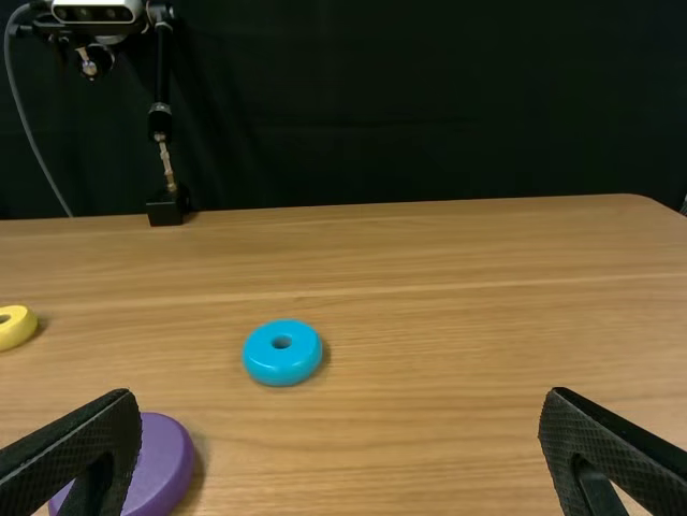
**Compute the depth of point (437, 287) in camera coordinates.
A: 42.7cm
B: 148.7cm
C: 277.6cm
D: 79.7cm**
A: 42.7cm

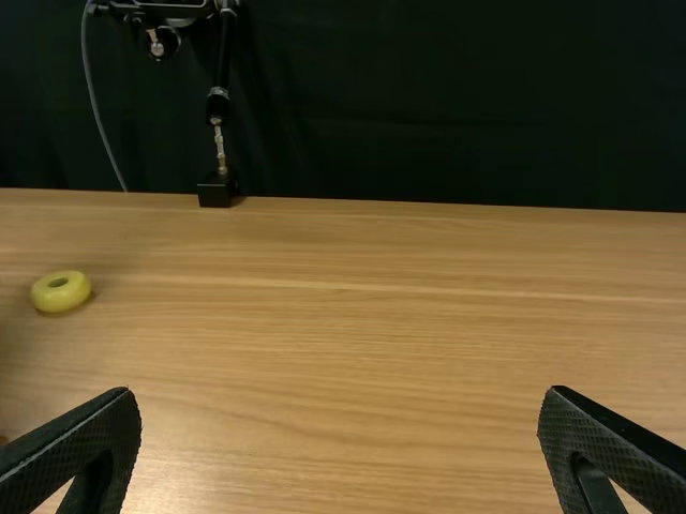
**Compute the depth of point (444, 450) in camera coordinates.
A: 26.1cm
B: 56.5cm**
A: 26.1cm

